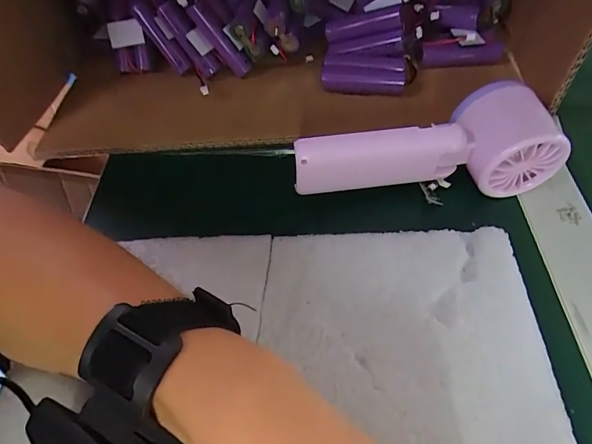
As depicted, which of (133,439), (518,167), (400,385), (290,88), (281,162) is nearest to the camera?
(133,439)

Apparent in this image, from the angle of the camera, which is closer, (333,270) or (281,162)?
(333,270)

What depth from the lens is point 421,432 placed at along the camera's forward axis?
7.39 inches

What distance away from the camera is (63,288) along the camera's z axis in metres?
0.185

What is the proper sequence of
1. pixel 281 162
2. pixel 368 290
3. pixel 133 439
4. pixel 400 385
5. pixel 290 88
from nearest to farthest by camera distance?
pixel 133 439 < pixel 400 385 < pixel 368 290 < pixel 281 162 < pixel 290 88

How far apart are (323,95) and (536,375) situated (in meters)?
0.242

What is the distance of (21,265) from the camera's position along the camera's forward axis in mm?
186

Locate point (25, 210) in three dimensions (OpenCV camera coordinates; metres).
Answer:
(-0.142, -0.006, 0.215)

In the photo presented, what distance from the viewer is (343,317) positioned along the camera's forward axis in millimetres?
221

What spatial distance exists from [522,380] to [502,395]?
0.013 m

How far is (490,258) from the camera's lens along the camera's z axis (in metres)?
0.234

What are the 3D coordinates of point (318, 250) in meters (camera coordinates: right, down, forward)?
(0.013, 0.017, 0.248)

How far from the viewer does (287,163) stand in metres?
0.313

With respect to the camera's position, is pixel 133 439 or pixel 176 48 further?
pixel 176 48

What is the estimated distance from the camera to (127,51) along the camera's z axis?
36.5 centimetres

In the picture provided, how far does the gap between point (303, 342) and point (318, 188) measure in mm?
97

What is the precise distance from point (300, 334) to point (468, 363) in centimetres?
8.5

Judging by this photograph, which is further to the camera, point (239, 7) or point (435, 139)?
point (239, 7)

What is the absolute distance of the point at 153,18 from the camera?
1.120 feet

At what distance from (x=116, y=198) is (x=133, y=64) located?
0.135 meters

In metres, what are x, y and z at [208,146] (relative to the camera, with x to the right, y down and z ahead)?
(-0.068, -0.059, 0.317)

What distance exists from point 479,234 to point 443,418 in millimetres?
109

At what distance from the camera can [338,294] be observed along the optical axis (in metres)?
0.229
